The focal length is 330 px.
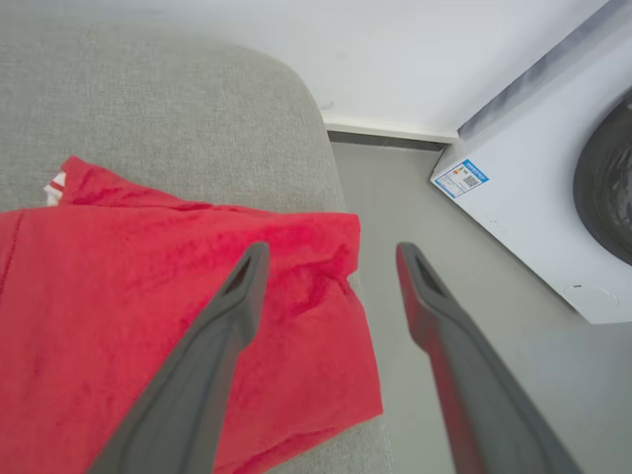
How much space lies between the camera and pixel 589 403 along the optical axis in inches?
34.52

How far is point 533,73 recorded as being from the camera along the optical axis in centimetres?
61.8

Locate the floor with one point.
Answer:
(559,386)

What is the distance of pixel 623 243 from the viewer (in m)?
0.657

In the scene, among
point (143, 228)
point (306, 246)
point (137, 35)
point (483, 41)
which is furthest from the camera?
point (483, 41)

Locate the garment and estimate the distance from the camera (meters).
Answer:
(107, 316), 0.157 meters

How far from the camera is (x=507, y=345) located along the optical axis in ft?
2.763

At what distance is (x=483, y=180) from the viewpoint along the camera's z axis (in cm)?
79.8

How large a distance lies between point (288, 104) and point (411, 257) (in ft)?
0.821

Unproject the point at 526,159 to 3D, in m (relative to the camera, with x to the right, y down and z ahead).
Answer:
(0.470, -0.173, 0.692)

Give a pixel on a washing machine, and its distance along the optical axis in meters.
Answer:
(521, 218), 0.822 meters

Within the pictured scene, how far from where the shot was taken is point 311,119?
0.310 m

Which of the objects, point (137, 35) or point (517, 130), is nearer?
point (137, 35)

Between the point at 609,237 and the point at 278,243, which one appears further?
the point at 609,237

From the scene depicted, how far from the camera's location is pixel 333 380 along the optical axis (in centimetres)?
18.3

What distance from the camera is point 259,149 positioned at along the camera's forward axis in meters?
0.264

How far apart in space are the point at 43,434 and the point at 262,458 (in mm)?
97

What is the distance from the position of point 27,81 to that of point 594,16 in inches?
30.88

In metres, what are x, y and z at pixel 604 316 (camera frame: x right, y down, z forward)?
(0.876, 0.244, 0.923)

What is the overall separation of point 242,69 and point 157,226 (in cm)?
18.8
